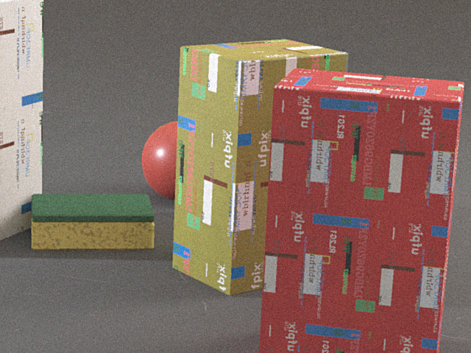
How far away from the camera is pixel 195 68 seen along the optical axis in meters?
0.822

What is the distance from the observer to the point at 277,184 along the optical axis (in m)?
0.682

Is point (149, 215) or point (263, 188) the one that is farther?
point (149, 215)

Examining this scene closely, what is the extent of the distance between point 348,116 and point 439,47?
4.358 ft

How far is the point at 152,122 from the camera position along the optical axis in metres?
1.328

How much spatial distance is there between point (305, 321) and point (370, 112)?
123 mm

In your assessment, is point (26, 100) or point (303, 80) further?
point (26, 100)

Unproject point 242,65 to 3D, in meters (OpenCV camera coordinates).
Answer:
(0.004, -0.069, 0.784)

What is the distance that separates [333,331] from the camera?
2.280ft

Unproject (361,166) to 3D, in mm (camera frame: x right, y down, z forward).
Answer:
(67, -5, 670)

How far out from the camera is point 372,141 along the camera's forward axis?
0.665 m

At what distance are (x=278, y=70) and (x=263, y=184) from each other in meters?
0.075

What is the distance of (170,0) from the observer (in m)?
2.390

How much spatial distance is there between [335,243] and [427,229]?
5.0cm

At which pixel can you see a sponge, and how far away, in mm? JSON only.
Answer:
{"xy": [92, 222], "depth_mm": 895}

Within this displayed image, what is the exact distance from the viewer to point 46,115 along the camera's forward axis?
133.9 centimetres

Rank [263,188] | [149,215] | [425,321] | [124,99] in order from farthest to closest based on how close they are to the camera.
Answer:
[124,99], [149,215], [263,188], [425,321]

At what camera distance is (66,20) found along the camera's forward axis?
205.7cm
